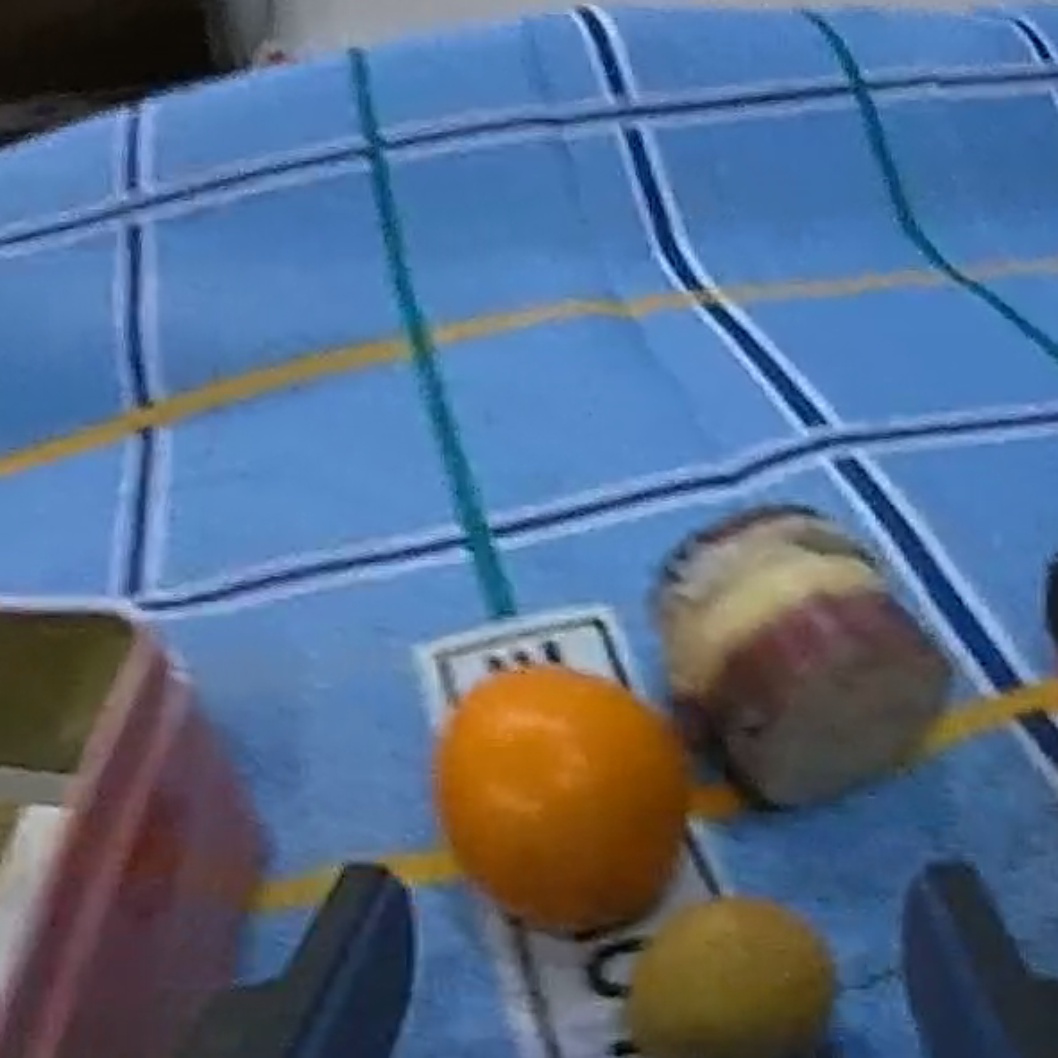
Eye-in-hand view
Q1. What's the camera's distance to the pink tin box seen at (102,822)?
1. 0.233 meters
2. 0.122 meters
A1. 2

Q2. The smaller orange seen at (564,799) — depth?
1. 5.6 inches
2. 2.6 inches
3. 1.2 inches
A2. 1

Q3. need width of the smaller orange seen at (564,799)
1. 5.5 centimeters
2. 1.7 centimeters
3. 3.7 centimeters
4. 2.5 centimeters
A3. 3

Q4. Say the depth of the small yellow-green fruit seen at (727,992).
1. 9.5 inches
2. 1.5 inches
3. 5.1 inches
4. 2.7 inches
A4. 3

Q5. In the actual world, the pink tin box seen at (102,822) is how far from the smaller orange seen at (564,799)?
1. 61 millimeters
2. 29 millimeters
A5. 1

